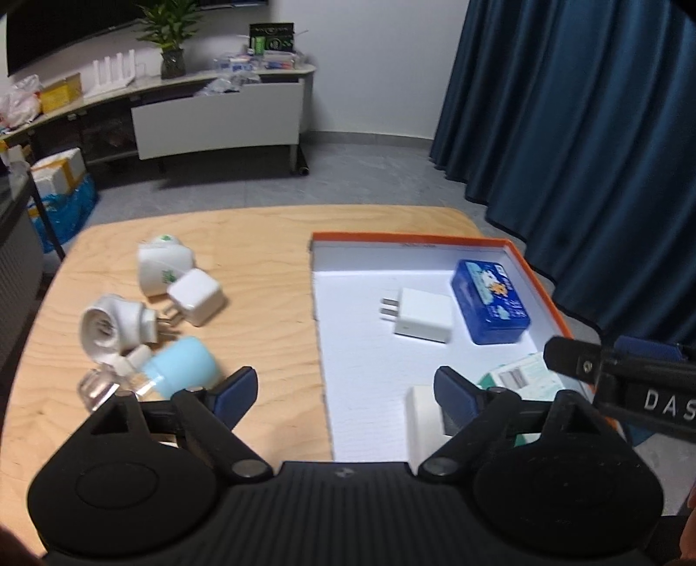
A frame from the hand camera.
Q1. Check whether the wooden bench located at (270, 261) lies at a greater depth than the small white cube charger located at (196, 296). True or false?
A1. true

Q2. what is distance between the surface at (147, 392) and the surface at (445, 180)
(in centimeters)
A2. around 153.7cm

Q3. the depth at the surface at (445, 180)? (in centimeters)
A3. around 144.5cm

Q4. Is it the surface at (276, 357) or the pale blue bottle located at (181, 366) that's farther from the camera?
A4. the surface at (276, 357)

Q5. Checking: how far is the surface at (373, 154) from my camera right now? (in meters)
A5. around 1.531m

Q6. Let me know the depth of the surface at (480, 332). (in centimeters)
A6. around 28.4cm

